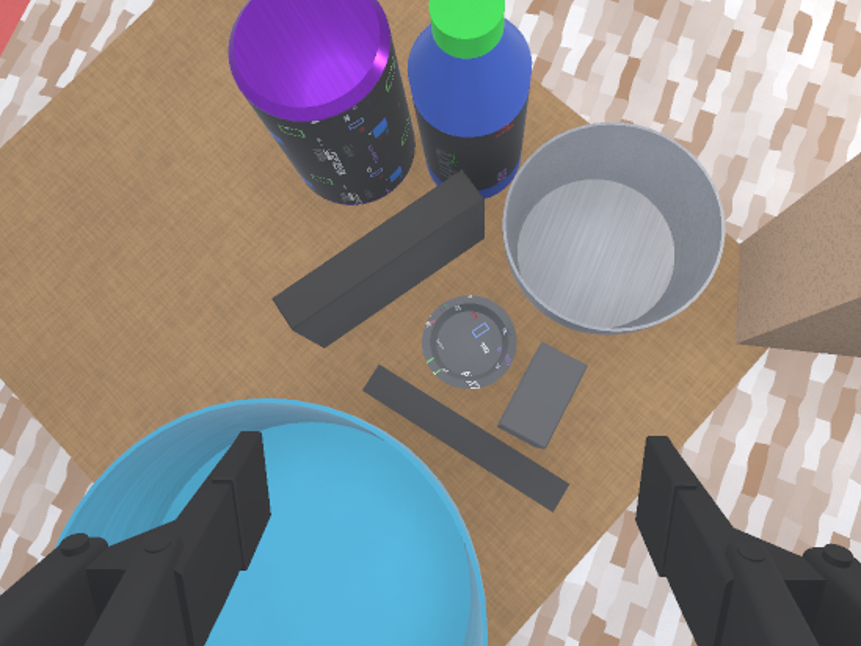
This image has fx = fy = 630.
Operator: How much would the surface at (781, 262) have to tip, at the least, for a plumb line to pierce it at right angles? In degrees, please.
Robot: roughly 90 deg
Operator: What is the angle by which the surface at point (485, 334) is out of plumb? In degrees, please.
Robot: roughly 90 deg
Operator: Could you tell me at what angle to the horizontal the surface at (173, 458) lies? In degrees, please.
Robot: roughly 84 deg
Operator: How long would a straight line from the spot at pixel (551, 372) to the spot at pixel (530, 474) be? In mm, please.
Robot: roughly 64 millimetres
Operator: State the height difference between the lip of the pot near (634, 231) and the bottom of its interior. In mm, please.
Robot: roughly 50 millimetres
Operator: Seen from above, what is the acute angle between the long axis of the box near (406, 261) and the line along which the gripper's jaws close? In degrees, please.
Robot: roughly 35 deg
